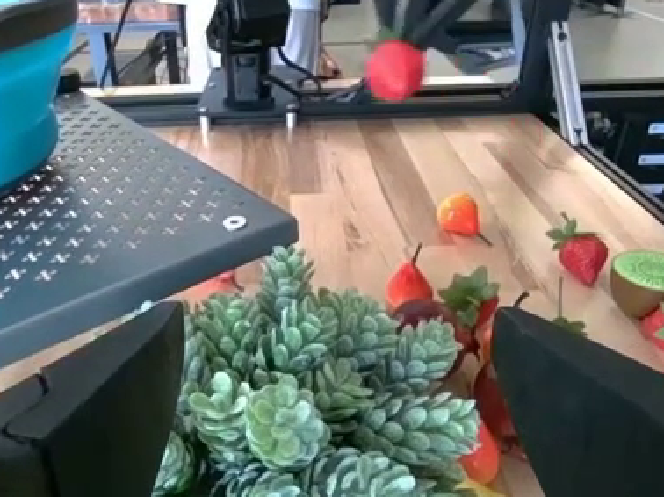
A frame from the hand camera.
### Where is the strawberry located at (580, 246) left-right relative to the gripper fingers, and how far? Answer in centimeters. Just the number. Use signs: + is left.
-20.4

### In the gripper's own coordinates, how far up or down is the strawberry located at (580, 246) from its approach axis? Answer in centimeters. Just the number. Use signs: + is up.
-9.0

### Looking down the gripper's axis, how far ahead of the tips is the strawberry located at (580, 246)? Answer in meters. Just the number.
0.297

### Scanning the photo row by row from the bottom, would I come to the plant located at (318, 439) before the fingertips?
yes

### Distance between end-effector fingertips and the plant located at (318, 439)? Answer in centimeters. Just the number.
4.4

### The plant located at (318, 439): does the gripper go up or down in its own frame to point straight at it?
down

